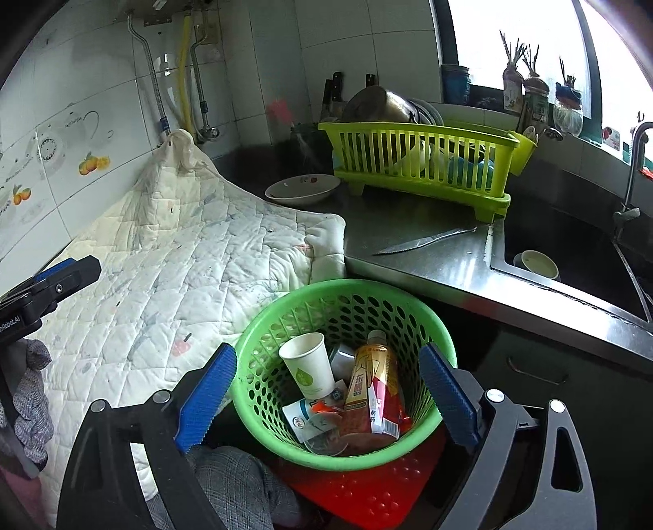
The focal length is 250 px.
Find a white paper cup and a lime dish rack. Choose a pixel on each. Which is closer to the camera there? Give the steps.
White paper cup: at (307, 364), depth ~ 32.0 cm
Lime dish rack: at (420, 163), depth ~ 43.0 cm
Compare the depths: 32.0 < 43.0
Closer to the camera: white paper cup
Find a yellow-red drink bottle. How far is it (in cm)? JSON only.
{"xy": [370, 378], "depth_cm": 30.2}
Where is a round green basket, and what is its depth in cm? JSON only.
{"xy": [347, 287], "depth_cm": 37.8}
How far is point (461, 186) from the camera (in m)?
0.405
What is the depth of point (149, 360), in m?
0.246
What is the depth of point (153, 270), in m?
0.411
